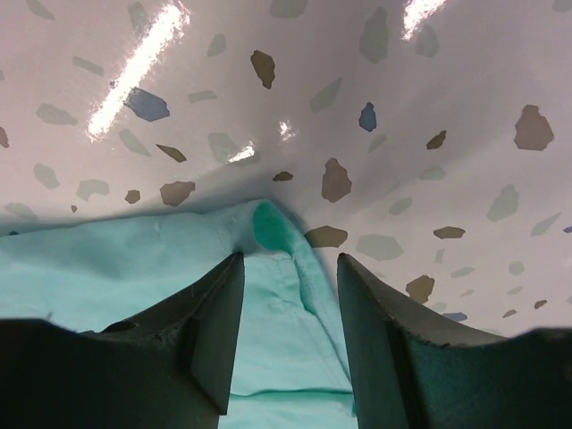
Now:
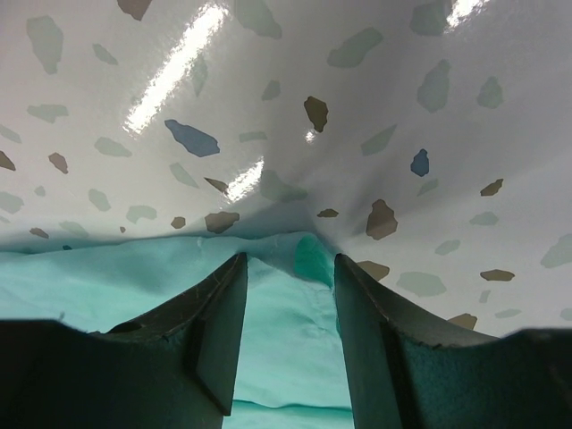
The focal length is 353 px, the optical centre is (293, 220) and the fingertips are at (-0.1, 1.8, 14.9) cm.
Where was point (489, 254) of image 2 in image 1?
[440, 211]
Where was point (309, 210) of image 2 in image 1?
[265, 174]
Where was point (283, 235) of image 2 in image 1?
[241, 205]
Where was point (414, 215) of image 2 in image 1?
[366, 174]
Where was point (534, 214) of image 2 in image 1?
[477, 166]
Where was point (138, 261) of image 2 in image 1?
[93, 245]
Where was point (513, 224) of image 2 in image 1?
[459, 178]
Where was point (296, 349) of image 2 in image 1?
[262, 326]
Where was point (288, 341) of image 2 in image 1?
[253, 319]
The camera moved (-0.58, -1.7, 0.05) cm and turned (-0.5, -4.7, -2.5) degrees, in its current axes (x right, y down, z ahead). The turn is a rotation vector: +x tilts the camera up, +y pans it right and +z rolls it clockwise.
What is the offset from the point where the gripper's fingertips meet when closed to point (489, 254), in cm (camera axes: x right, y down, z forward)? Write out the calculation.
Match in image 1: (440, 211)
Lens distortion: small
With the camera's turn undone = (440, 211) rotated by (0.5, 4.7, 2.5) degrees = (476, 215)
Shift in y = 215 − 254 = -39 px
Pixels from centre = 215 − 220 = -5 px
Depth = (focal length × move down − pixels from centre × move ahead) ÷ shift = (353 × (-1.7) − (-5) × 0.05) ÷ (-39) = (-600.1 − (-0.25)) ÷ (-39) = -599.85 ÷ (-39) = 15.4 cm
Right of the camera ≈ 8.7 cm
Down from the camera ≈ 1.5 cm
Offset = (right, down, depth) − fingertips = (8.7, 1.5, 15.4) − (-0.1, 1.8, 14.9) = (8.8, -0.3, 0.5) cm
If I closed now, would that point be between the fingertips? no
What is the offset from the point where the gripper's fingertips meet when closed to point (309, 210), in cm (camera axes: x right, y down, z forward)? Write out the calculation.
Match in image 1: (265, 174)
Lens distortion: small
With the camera's turn undone = (265, 174) rotated by (0.5, 4.7, 2.5) degrees = (296, 170)
Shift in y = 170 − 210 = -40 px
Pixels from centre = 170 − 220 = -50 px
Depth = (focal length × move down − pixels from centre × move ahead) ÷ shift = (353 × (-1.7) − (-50) × 0.05) ÷ (-40) = (-600.1 − (-2.5)) ÷ (-40) = -597.6 ÷ (-40) = 14.9 cm
Right of the camera = (x − centre x) × depth ÷ focal length = (309 − 293) × 14.9 ÷ 353 = 0.7 cm
Down from the camera = (y − centre y) × depth ÷ focal length = (210 − 220) × 14.9 ÷ 353 = -0.4 cm
Offset = (right, down, depth) − fingertips = (0.7, -0.4, 14.9) − (-0.1, 1.8, 14.9) = (0.8, -2.2, 0.0) cm
If I closed now, would that point be between the fingertips? no
